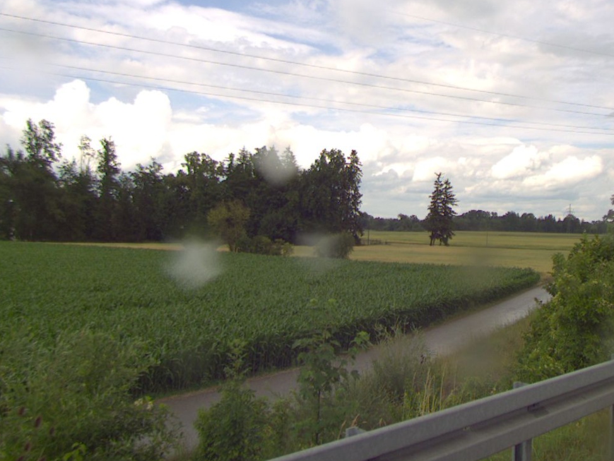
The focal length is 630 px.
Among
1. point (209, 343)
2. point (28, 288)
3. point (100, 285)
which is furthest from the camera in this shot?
point (100, 285)

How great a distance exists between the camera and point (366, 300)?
3675 cm

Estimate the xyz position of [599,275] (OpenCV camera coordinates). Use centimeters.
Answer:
(553, 80, 1149)

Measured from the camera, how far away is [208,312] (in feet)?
99.1

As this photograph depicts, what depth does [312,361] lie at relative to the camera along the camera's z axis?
26.1 meters

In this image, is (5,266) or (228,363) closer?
(228,363)

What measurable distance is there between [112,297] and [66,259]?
38.0 meters

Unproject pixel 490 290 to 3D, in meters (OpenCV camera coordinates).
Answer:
(14.48, 4.56, 48.50)

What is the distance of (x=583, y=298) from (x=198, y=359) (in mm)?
16240

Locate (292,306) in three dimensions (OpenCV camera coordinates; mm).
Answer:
(-701, 3825, 32660)

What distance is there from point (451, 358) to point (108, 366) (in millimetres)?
13252

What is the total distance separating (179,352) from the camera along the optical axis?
2284cm

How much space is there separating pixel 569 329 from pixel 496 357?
17140mm

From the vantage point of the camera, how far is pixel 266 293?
39.0 meters

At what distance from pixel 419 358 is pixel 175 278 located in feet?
104

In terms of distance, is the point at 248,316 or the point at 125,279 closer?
the point at 248,316

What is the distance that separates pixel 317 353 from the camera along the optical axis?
92.2ft

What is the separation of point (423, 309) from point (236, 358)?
15.5 m

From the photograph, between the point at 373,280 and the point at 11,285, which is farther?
the point at 373,280

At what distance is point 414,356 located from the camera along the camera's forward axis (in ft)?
67.9

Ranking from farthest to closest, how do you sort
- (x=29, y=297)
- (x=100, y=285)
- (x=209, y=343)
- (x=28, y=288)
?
1. (x=100, y=285)
2. (x=28, y=288)
3. (x=29, y=297)
4. (x=209, y=343)

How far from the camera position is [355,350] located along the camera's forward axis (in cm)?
2825

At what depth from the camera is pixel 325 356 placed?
92.1ft
